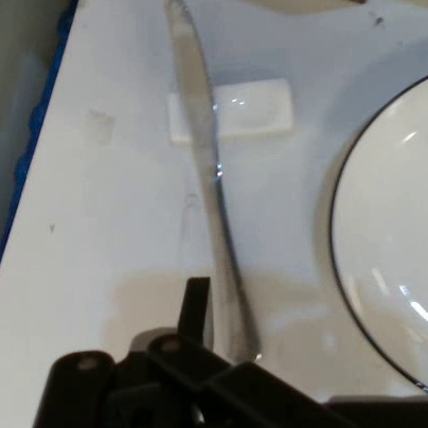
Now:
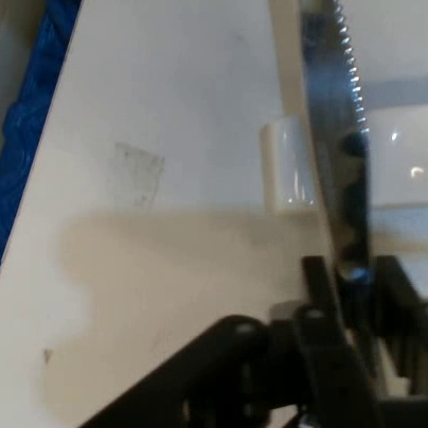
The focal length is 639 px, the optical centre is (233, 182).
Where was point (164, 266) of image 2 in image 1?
[115, 177]
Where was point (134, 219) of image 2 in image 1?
[98, 153]
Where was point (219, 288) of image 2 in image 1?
[144, 188]
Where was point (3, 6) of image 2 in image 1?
[29, 39]
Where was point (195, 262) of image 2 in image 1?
[131, 174]
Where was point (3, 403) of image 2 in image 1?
[27, 256]
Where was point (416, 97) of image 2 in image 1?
[248, 81]
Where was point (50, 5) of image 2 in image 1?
[61, 37]
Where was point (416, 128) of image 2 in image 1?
[239, 95]
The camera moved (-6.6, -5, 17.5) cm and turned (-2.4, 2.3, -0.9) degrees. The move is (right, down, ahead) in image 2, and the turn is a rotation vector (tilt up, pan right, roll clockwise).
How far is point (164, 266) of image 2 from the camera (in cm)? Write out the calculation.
Match in image 1: (115, 177)
Lens distortion: small
Corrected for the turn = (115, 177) rotated by (2.4, -2.3, 0.9) degrees = (88, 148)
Disparity in y = 148 − 266 = -118 px
Pixels from centre = 148 − 182 = -34 px
Depth = (focal length × move down − pixels from centre × move ahead) / disparity = (639 × (-5) − (-34) × 17.5) / (-118) = (-3195 − (-595)) / (-118) = -2600 / (-118) = 22.0 cm
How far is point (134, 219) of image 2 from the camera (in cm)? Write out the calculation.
Match in image 1: (98, 153)
Lens distortion: small
Corrected for the turn = (98, 153) rotated by (2.4, -2.3, 0.9) degrees = (71, 123)
Disparity in y = 123 − 219 = -96 px
Pixels from centre = 123 − 182 = -59 px
Depth = (focal length × move down − pixels from centre × move ahead) / disparity = (639 × (-5) − (-59) × 17.5) / (-96) = (-3195 − (-1032.5)) / (-96) = -2162.5 / (-96) = 22.5 cm
